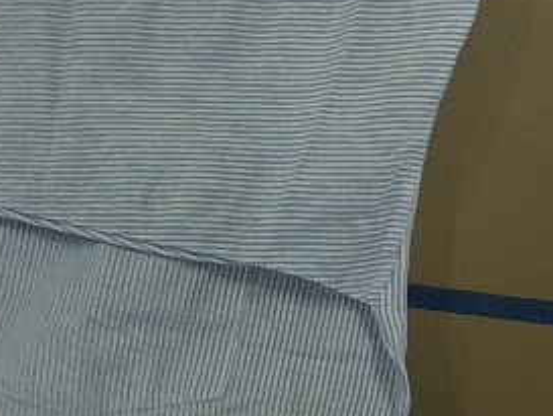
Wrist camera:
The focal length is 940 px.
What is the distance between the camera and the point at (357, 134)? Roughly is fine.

It's roughly 15 in from the lens.

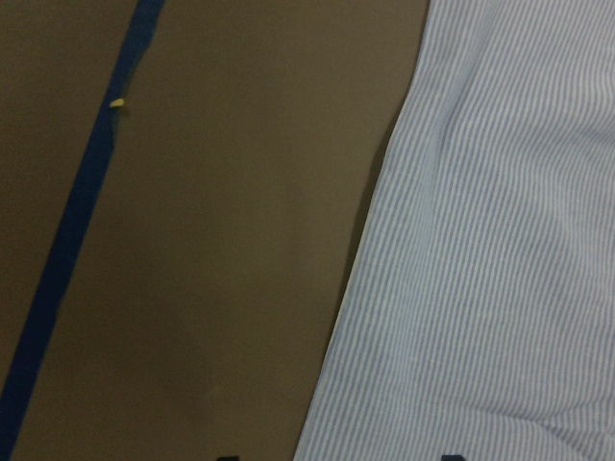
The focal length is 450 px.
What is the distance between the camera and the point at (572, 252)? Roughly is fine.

It's roughly 8 in from the lens.

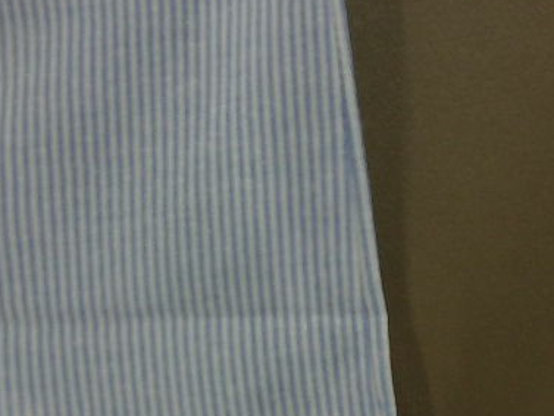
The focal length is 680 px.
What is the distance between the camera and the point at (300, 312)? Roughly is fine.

It's roughly 6 in from the lens.

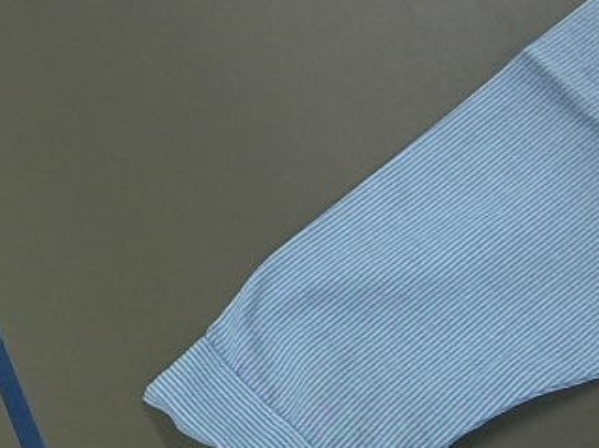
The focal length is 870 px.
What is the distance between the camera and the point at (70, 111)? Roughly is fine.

It's roughly 19 in from the lens.

